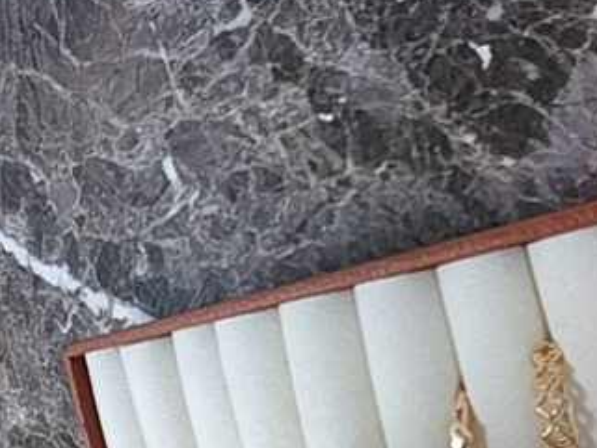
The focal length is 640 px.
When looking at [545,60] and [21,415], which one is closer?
[545,60]

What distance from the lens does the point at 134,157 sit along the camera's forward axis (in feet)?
0.541

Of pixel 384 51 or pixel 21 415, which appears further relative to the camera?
pixel 21 415

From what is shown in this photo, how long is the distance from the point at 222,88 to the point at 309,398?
0.077 meters

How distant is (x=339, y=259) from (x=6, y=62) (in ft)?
0.491

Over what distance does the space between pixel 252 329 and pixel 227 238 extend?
0.121 ft

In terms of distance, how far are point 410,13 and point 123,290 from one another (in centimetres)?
10.2

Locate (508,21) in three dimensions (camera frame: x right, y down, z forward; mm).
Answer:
(38, -38, 110)

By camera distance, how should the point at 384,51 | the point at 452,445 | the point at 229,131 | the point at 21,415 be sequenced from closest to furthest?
the point at 452,445 < the point at 384,51 < the point at 229,131 < the point at 21,415

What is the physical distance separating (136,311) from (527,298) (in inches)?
4.26

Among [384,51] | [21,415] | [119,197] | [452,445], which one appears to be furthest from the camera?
[21,415]

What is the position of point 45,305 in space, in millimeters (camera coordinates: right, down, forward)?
(-80, 25, 189)

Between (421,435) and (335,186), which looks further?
(335,186)

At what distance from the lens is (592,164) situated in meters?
0.102

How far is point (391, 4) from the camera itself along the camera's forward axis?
0.124m

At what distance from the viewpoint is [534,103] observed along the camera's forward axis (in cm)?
10.8

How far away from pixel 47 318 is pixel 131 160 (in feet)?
0.200

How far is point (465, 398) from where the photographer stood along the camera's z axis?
9.4 cm

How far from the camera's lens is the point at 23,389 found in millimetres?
198

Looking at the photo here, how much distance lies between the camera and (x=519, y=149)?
0.110 m

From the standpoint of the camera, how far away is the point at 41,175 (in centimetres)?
19.0

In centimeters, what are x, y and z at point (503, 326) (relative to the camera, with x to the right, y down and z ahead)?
(3.0, 1.5, 9.0)

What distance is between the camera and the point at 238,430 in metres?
0.118
